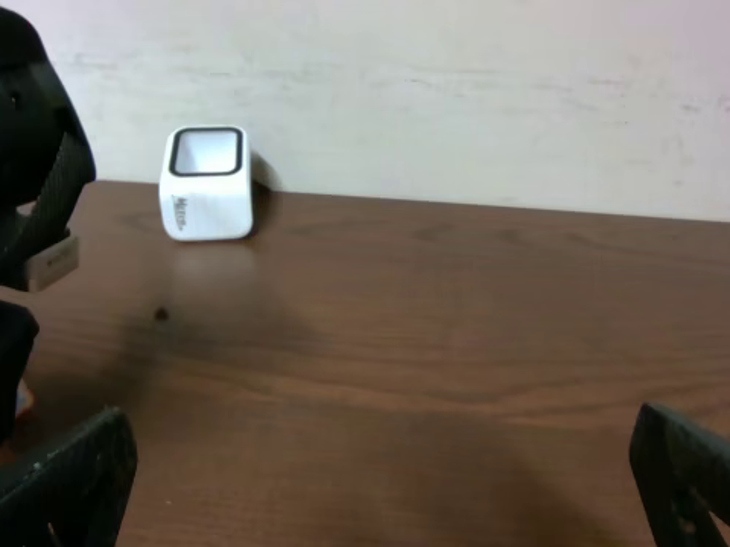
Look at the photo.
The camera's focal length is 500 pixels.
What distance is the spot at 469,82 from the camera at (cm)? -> It's roughly 52.1 centimeters from the lens.
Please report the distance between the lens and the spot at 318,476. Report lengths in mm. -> It's about 279 millimeters away.
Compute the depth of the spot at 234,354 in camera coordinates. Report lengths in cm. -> I'd estimate 36.5 centimeters.
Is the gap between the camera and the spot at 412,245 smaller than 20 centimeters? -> no
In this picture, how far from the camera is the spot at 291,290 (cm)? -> Somewhere near 43.5 centimeters.
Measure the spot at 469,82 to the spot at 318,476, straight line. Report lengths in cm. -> ~42.3 centimeters
